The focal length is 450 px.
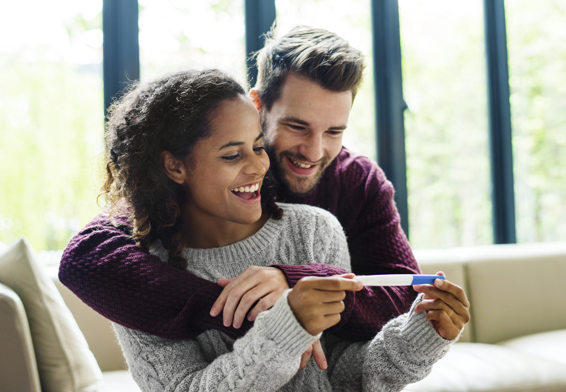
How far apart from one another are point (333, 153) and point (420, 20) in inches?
64.7

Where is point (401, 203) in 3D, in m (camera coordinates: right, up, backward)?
(0.68, -0.04, -2.56)

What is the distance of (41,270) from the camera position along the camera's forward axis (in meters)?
1.46

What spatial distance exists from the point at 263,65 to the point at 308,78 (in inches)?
9.1

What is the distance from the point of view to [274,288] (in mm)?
906

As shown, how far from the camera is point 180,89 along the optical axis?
1.11 metres

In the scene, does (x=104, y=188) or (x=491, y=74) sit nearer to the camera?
(x=104, y=188)

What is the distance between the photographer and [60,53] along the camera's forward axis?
2.20 meters

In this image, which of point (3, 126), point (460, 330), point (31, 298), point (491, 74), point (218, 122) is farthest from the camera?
point (491, 74)

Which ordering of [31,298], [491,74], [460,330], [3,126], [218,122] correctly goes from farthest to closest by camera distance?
[491,74], [3,126], [31,298], [218,122], [460,330]

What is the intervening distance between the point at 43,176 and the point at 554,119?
303 cm

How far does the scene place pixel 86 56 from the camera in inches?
86.9

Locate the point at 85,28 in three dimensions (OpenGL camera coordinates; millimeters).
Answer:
(-972, 823, -2203)

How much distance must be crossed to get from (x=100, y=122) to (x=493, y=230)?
2.39 meters

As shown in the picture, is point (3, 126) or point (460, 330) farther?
point (3, 126)

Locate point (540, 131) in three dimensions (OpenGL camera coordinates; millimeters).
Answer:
(1655, 418, -2887)

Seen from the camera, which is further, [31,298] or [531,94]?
[531,94]

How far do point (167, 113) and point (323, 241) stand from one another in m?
0.51

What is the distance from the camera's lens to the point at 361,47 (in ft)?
8.45

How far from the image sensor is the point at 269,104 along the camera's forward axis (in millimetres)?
1483

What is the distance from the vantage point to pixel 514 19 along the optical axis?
110 inches

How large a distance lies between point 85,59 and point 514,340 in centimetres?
243

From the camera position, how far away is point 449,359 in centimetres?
176
